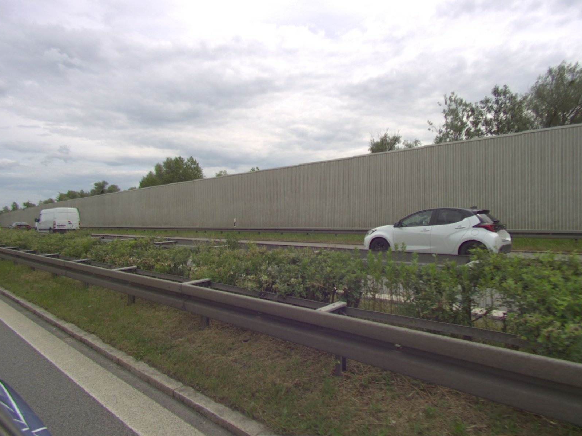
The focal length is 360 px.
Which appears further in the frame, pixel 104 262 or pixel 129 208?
pixel 129 208

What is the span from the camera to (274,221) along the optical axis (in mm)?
24082

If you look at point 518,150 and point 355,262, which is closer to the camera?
point 355,262

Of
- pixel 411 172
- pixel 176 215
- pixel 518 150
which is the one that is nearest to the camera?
pixel 518 150

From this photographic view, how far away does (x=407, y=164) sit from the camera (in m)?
17.7

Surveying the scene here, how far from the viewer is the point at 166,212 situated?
112 ft

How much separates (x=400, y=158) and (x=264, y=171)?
387 inches

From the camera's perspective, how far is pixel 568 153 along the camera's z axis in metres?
13.4

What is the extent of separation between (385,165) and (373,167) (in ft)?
2.35

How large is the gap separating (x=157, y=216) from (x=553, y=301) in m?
36.0

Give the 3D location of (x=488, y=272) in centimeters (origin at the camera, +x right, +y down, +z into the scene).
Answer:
(163, 44, 297)

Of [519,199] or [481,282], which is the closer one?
[481,282]

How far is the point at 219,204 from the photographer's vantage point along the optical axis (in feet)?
92.9

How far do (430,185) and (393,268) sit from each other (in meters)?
14.8

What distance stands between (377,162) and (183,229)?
16.8m

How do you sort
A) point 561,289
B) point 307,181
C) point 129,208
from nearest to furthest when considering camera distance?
point 561,289
point 307,181
point 129,208

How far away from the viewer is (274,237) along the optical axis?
2112 cm

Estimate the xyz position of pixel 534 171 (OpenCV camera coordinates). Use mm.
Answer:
(9590, -1767, 14076)

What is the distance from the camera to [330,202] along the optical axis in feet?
68.8

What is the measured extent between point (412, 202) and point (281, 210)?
8905 millimetres

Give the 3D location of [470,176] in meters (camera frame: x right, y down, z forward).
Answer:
(7.85, -1.77, 15.71)

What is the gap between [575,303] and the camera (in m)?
2.14

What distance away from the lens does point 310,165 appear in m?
21.8
